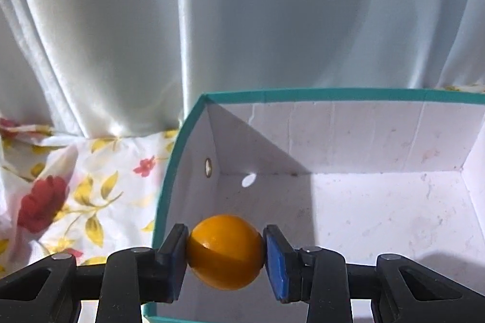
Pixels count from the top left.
| the orange fruit seen at <223, 251> span across (cm) | 2.7 |
| more remote of the teal-rimmed cardboard box seen at <435, 177> and the orange fruit seen at <223, 251> | teal-rimmed cardboard box |
